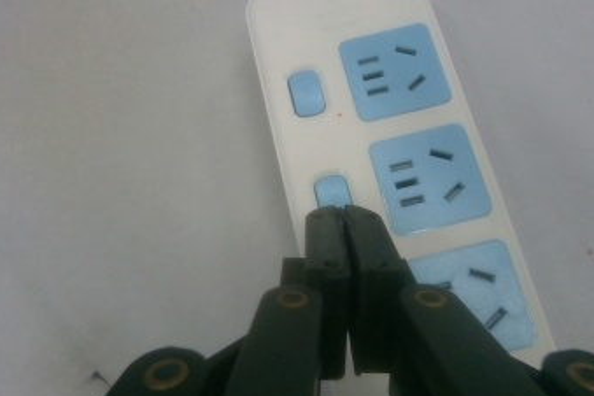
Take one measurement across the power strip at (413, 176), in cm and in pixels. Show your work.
Real span ≈ 6.8 cm
Edges: (293, 218), (485, 151)
Apparent span = sqrt((485 - 293)^2 + (218 - 151)^2) = 203 px
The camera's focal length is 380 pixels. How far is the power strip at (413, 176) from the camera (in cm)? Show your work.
Distance from the camera = focal length * real span / apparent span = 380 * 6.8 / 203 = 12.7 cm
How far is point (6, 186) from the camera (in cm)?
16.6
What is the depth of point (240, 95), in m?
0.17
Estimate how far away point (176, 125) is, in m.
0.17
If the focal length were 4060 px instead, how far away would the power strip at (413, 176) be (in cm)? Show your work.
Distance from the camera = focal length * real span / apparent span = 4060 * 6.8 / 203 = 136.0 cm
